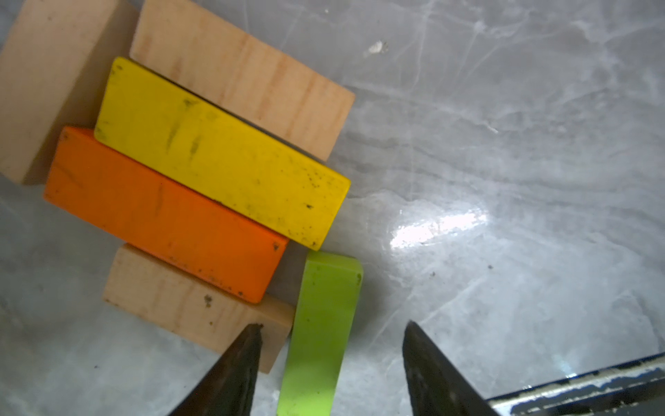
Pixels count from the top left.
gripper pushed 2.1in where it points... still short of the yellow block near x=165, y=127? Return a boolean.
false
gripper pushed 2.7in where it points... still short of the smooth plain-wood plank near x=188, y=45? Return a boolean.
false
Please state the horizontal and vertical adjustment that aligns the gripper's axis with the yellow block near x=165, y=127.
left 0.059m / up 0.074m
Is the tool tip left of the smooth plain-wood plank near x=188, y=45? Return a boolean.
false
